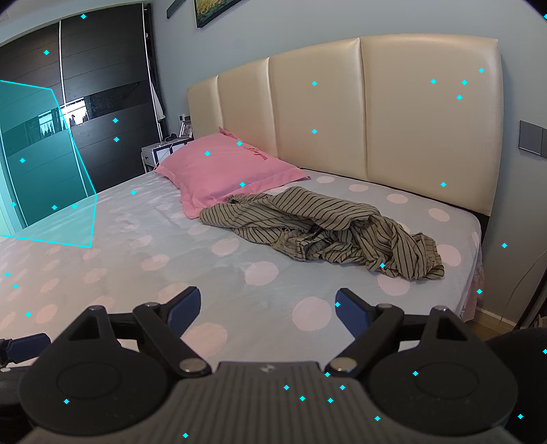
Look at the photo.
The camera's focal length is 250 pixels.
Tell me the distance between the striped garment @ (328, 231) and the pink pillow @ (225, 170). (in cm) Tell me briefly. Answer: Best guess: 55.3 cm.
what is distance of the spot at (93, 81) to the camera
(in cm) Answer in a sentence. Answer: The spot at (93, 81) sits about 181.8 cm away.
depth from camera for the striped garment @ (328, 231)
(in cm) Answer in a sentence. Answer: The striped garment @ (328, 231) sits about 51.8 cm away.
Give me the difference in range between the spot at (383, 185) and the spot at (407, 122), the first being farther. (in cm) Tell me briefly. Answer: About 18.0 cm.
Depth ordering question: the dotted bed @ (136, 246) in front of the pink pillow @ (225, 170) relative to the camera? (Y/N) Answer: Y
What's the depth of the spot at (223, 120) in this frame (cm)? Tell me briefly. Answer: 147.4 cm or so.
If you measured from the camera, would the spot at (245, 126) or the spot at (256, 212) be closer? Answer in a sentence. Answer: The closer one is the spot at (256, 212).
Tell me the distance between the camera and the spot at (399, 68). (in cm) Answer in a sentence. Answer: The camera is 60.1 cm from the spot at (399, 68).
